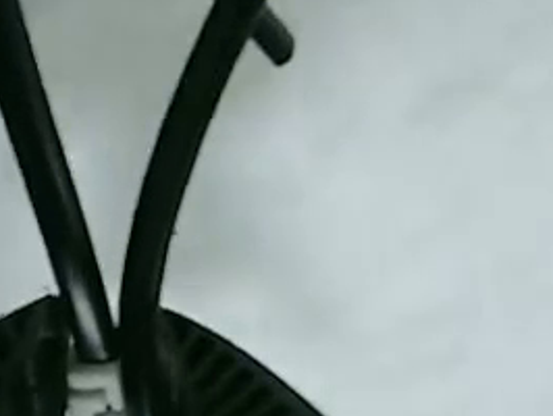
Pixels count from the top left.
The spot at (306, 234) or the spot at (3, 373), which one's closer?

the spot at (3, 373)

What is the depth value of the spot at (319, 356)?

~16.2 cm

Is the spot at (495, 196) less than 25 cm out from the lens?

yes

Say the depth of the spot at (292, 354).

~16.2 cm

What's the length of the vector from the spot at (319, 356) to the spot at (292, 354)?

~0.5 cm

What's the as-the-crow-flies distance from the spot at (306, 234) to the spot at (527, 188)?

~3.3 cm

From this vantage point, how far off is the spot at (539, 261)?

~15.7 cm

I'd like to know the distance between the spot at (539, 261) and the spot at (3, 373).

~8.7 cm

